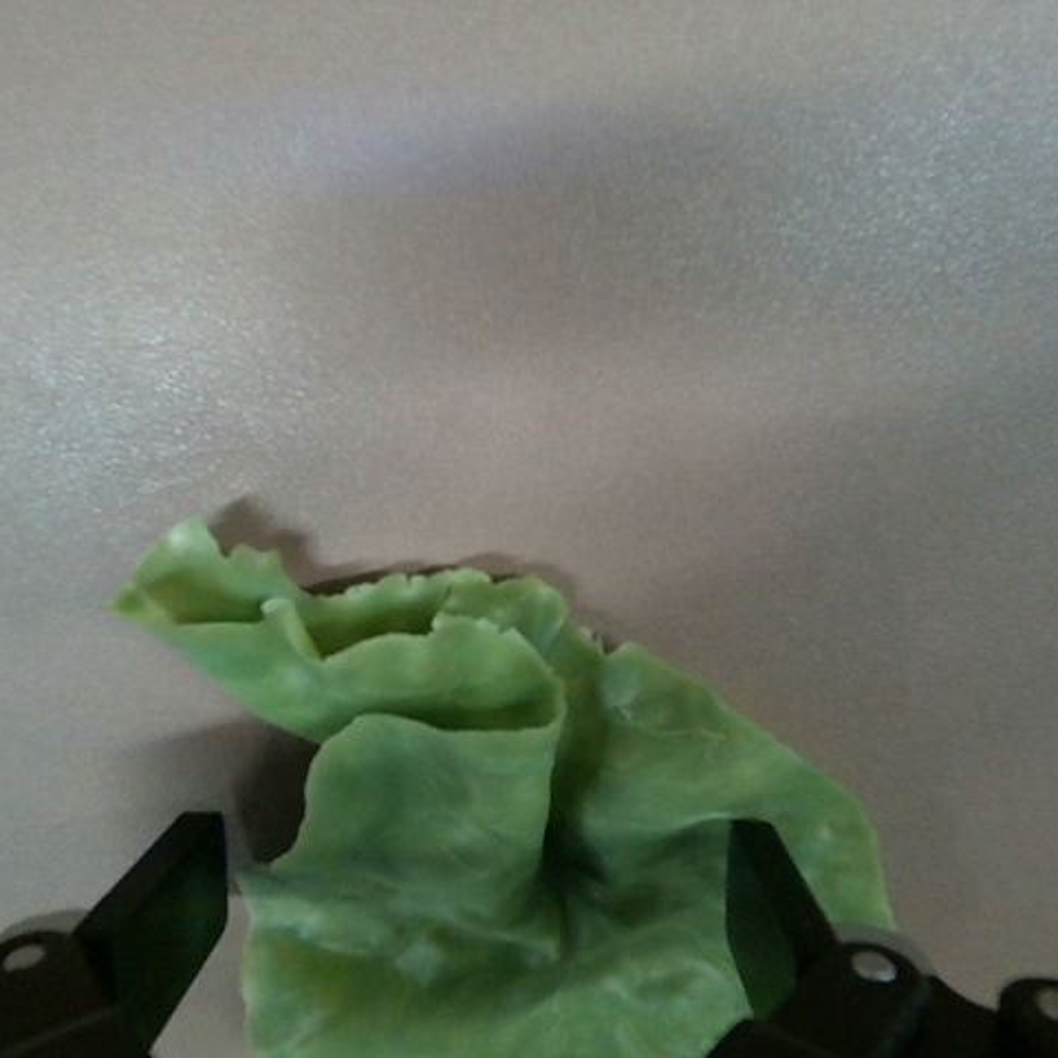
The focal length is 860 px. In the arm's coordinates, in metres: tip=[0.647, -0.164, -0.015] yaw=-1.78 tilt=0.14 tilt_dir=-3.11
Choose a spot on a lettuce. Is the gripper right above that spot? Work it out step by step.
Lettuce: pixel (497, 882)
Where the gripper would land: (477, 861)
Offset right in the picture ~ 0.004 m
Offset up in the picture ~ 0.015 m, ignoring height (the point only appears below the landing spot because of the viewpoint)
Picture right, in the arm's axes = (cos(yaw), sin(yaw)) = (cos(-1.78), sin(-1.78)) = (-0.208, -0.978)
Picture up, in the arm's axes = (-sin(yaw), cos(yaw)) = (0.978, -0.208)
Move = offset right * picture right + offset up * picture up = 0.004 * (-0.208, -0.978) + 0.015 * (0.978, -0.208) = (0.014, -0.007) m
Target = tip + move = (0.647, -0.164) + (0.014, -0.007) = (0.661, -0.171) m
Distance to move = sqrt(0.014**2 + (-0.007)**2) = 0.016 m
Lined up (within 0.02 m)? 0.016 < 0.02, so yes
